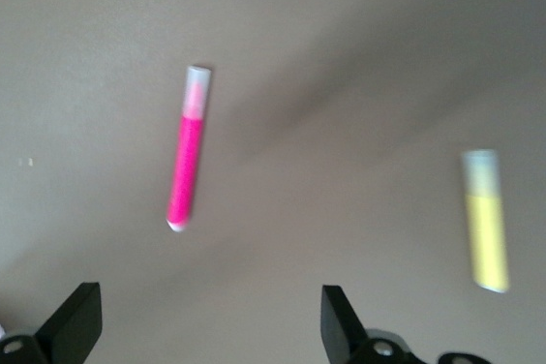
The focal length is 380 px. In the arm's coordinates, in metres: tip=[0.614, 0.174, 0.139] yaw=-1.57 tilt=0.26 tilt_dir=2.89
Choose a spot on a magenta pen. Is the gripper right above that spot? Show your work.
Magenta pen: at (187, 149)
Where the gripper would land: (236, 166)
Error right in the picture: about -0.038 m
Error up in the picture: about 0.015 m
Picture right, in the arm's axes = (cos(yaw), sin(yaw)) = (cos(-1.57), sin(-1.57)) = (0.001, -1.000)
Picture up, in the arm's axes = (-sin(yaw), cos(yaw)) = (1.000, 0.001)
Move = error right * picture right + error up * picture up = -0.038 * (0.001, -1.000) + 0.015 * (1.000, 0.001) = (0.015, 0.038) m
New position = tip + move = (0.614, 0.174) + (0.015, 0.038) = (0.629, 0.212) m
Length of the move = sqrt(0.015^2 + 0.038^2) = 0.041 m
Lined up (within 0.02 m)? 0.041 >= 0.02, so no
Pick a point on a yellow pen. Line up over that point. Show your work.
Yellow pen: at (486, 221)
Where the gripper would land: (236, 166)
Error right in the picture: about 0.205 m
Error up in the picture: about -0.043 m
Picture right, in the arm's axes = (cos(yaw), sin(yaw)) = (cos(-1.57), sin(-1.57)) = (0.001, -1.000)
Picture up, in the arm's axes = (-sin(yaw), cos(yaw)) = (1.000, 0.001)
Move = error right * picture right + error up * picture up = 0.205 * (0.001, -1.000) + (-0.043) * (1.000, 0.001) = (-0.043, -0.205) m
New position = tip + move = (0.614, 0.174) + (-0.043, -0.205) = (0.571, -0.031) m
Length of the move = sqrt((-0.043)^2 + (-0.205)^2) = 0.209 m
Lined up already (within 0.02 m)? 0.209 >= 0.02, so no
